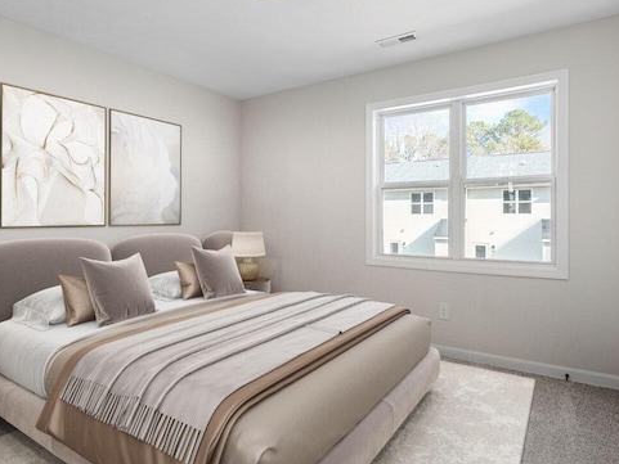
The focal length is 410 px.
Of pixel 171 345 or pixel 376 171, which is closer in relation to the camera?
pixel 171 345

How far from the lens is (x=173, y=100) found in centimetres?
409

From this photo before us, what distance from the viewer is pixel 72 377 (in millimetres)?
1898

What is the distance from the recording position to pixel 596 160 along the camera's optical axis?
3.05 m

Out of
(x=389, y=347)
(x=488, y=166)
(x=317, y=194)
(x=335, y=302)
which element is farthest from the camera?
(x=317, y=194)

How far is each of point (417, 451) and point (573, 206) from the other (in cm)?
221

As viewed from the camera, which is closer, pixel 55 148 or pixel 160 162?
pixel 55 148

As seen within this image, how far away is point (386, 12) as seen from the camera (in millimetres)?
2874

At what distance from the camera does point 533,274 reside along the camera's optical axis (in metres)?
3.31

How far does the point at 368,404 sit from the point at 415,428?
0.65 meters

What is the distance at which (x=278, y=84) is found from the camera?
14.4 feet

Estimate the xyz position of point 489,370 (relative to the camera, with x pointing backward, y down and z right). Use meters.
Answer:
(-3.35, 1.12, 1.46)

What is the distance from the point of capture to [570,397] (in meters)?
2.87

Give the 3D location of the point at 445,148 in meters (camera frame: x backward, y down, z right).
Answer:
(-3.80, -0.78, 1.27)

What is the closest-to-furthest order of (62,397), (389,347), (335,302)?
(62,397) → (389,347) → (335,302)

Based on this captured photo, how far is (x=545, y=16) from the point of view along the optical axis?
296 centimetres

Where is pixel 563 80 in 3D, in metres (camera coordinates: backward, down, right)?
(-3.15, -1.17, 1.94)

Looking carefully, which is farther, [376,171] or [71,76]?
[376,171]

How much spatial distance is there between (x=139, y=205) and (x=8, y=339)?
165cm

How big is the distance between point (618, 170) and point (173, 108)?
3.87 metres

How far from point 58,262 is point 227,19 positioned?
7.23 ft

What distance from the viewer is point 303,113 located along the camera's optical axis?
177 inches

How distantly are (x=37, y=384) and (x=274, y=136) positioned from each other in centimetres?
337
